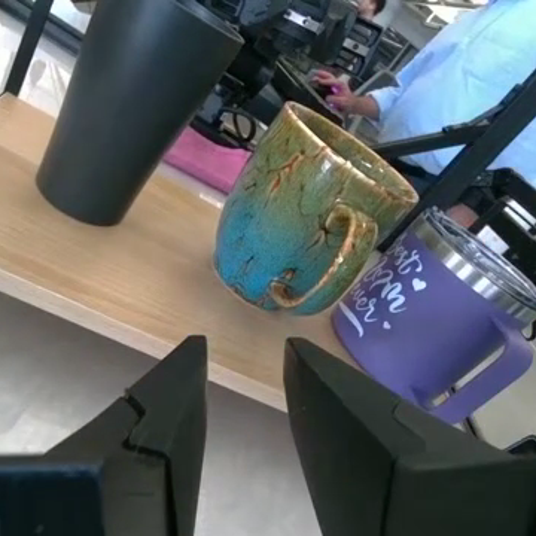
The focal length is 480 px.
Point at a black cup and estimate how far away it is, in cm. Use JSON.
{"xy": [127, 110], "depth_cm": 23.8}
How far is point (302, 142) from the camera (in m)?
0.25
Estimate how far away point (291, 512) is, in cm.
26.5
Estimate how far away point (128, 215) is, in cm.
30.7
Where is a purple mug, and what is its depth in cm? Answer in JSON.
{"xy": [438, 304], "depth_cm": 31.4}
